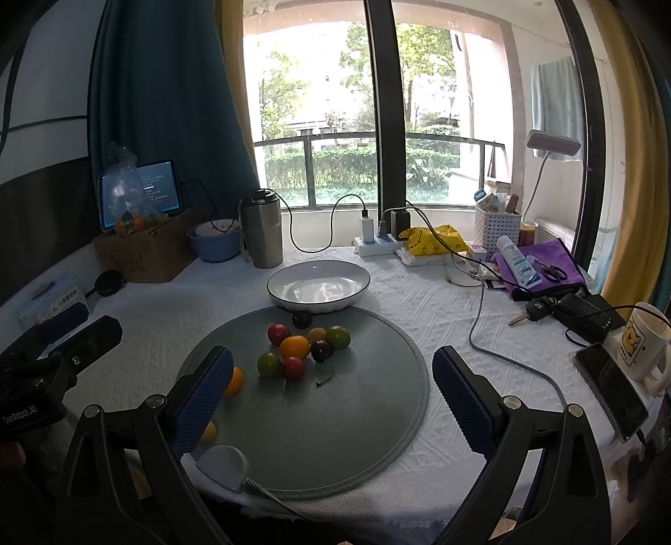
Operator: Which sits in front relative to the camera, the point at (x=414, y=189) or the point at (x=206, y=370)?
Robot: the point at (x=206, y=370)
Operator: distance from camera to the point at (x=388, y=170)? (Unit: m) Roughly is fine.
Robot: approximately 0.6 m
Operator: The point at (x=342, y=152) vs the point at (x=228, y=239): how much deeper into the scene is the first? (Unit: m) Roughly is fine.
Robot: approximately 1.3 m
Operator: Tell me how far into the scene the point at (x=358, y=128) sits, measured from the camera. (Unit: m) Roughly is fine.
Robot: approximately 1.8 m
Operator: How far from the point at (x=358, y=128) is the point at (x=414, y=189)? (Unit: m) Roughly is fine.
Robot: approximately 0.7 m
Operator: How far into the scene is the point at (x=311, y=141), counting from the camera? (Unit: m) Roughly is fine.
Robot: approximately 1.9 m
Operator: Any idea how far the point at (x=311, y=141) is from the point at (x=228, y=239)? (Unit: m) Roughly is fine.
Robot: approximately 1.6 m
